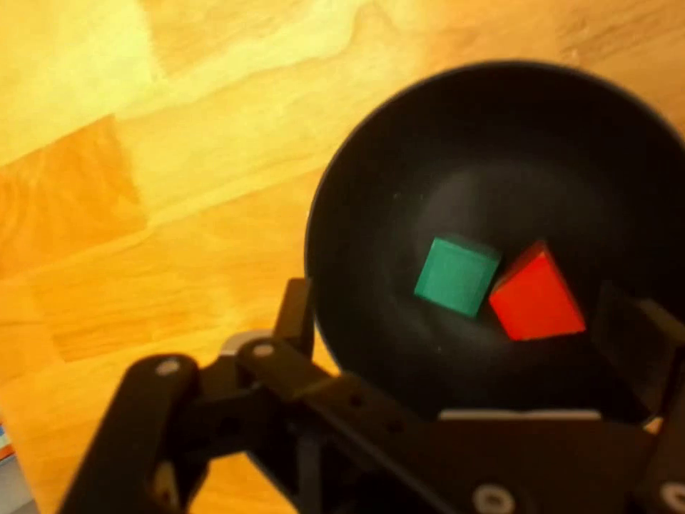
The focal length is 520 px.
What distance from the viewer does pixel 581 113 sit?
0.215 meters

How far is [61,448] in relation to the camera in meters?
0.446

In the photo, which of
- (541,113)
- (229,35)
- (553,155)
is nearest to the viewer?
(541,113)

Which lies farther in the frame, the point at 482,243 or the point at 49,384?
the point at 49,384

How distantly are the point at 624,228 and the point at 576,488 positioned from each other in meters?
0.199

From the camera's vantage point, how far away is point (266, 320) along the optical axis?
34.2 cm

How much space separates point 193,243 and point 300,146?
0.103m

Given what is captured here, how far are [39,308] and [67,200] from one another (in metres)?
0.096

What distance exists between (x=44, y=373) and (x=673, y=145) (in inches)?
18.02

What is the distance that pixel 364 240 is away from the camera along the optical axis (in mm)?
276

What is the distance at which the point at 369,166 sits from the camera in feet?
0.819

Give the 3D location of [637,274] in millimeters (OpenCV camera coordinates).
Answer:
(138, 8, 240)

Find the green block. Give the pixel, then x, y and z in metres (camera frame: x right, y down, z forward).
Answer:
(455, 279), at (0.057, 0.011, 0.260)

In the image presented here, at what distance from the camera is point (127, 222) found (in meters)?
0.368

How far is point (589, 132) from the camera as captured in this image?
0.226 meters

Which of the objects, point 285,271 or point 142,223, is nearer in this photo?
point 285,271

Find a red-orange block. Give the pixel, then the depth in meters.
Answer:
(538,300), 0.214 meters

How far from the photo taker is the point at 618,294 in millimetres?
146

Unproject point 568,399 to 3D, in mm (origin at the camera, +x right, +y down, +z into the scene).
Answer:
(107, 68, 244)
